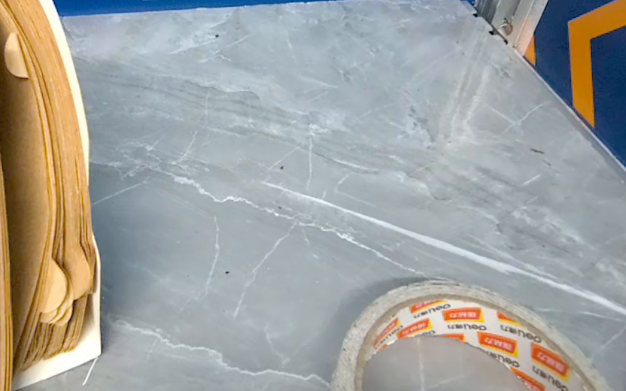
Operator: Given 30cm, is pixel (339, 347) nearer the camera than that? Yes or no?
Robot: Yes
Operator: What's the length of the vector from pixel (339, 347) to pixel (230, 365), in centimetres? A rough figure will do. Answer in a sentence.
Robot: The 3D distance between pixel (339, 347) and pixel (230, 365) comes to 5cm.
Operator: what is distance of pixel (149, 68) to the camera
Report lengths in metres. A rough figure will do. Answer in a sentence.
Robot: Pixel (149, 68) has a depth from the camera of 0.34m.
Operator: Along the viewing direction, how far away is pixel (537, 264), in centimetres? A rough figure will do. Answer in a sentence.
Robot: In this image, the depth of pixel (537, 264) is roughly 26cm.
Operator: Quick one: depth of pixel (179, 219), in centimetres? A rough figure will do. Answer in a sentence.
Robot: Relative to the camera, pixel (179, 219) sits at a depth of 25cm.
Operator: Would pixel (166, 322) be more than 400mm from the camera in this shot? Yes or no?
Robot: No
